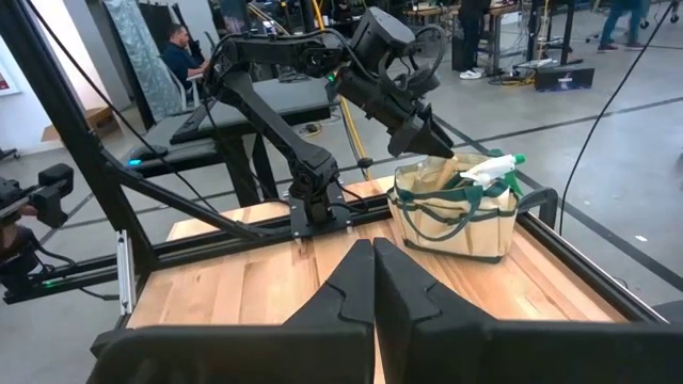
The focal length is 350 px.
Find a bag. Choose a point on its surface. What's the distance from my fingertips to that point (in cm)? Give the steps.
Where the fingertips would meet: at (372, 252), depth: about 10.9 cm
Bag: at (454, 220), depth: about 53.6 cm
Forward = object depth - fingertip depth = 53.6 - 10.9 = 42.7 cm
Right of the fingertips: about 16.9 cm
Down from the fingertips: about 2.3 cm
Total distance = sqrt(forward^2 + right^2 + down^2) = sqrt(42.7^2 + 16.9^2 + 2.3^2) = 46.0 cm
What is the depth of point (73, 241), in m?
2.585
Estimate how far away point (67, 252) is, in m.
2.454
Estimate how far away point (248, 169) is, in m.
1.183
